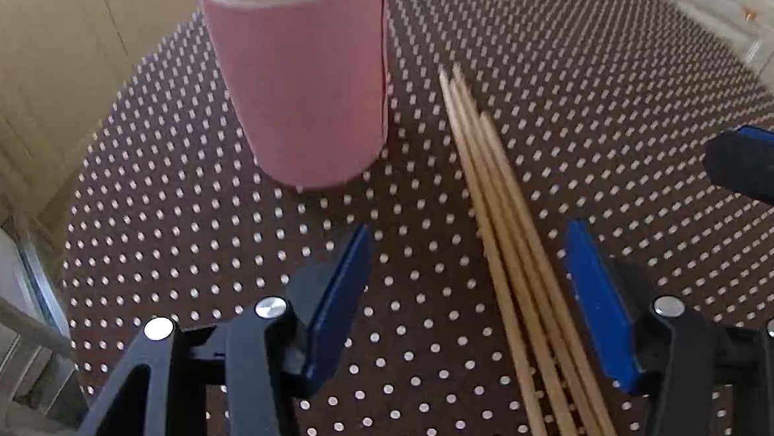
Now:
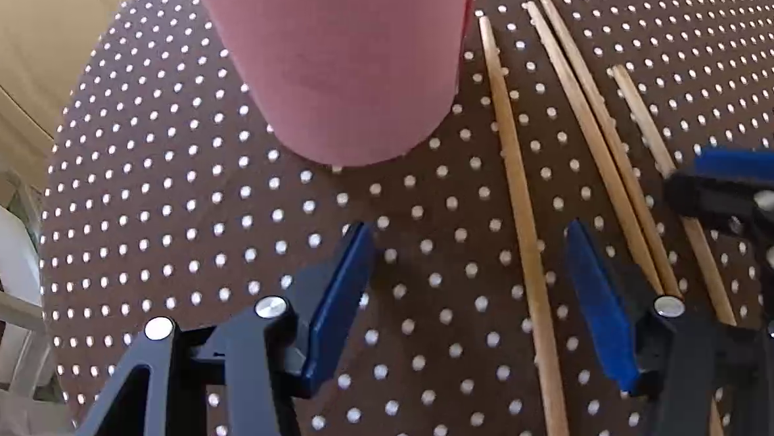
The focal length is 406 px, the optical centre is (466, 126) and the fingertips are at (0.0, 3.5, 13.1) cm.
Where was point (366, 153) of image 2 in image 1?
[320, 179]
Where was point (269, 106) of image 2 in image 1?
[257, 145]
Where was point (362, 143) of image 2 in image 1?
[316, 172]
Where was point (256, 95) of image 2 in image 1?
[248, 137]
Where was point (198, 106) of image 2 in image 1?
[204, 142]
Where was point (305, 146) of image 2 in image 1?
[278, 173]
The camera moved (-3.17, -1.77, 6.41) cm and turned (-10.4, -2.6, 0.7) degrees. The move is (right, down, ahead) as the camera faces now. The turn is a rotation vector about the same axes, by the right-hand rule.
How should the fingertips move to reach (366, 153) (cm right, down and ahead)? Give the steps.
Match in image 1: (320, 179)
Lens distortion: small
Corrected for the turn = (320, 179) rotated by (10.4, 2.6, -0.7) degrees = (342, 106)
Parallax in y = 106 − 153 = -47 px
Pixels from centre = 106 − 126 = -20 px
Depth = (focal length × move down − pixels from centre × move ahead) / parallax = (406 × (-1.77) − (-20) × 6.41) / (-47) = (-718.62 − (-128.2)) / (-47) = -590.42 / (-47) = 12.6 cm
Right of the camera = (x − centre x) × depth / focal length = (366 − 466) × 12.6 / 406 = -3.1 cm
Down from the camera = (y − centre y) × depth / focal length = (153 − 126) × 12.6 / 406 = 0.8 cm
Offset = (right, down, depth) − fingertips = (-3.1, 0.8, 12.6) − (0.0, 3.5, 13.1) = (-3.1, -2.7, -0.5) cm
If I closed now, would that point be between the fingertips? no
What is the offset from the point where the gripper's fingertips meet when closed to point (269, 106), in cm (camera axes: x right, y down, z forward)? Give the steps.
Match in image 1: (257, 145)
Lens distortion: too large to triangulate
Depth by eye ≈ 11.6 cm
Right of the camera ≈ -6.2 cm
Down from the camera ≈ -0.6 cm
Offset = (right, down, depth) − fingertips = (-6.2, -0.6, 11.6) − (0.0, 3.5, 13.1) = (-6.2, -4.1, -1.5) cm
If I closed now, would that point be between the fingertips? no
